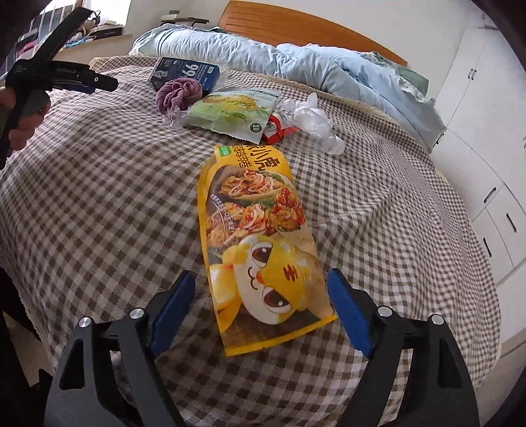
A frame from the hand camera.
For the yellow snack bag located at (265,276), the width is seven centimetres.
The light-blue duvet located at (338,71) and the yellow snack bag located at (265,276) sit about sixty-eight centimetres from each other.
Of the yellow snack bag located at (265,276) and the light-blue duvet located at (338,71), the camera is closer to the yellow snack bag.
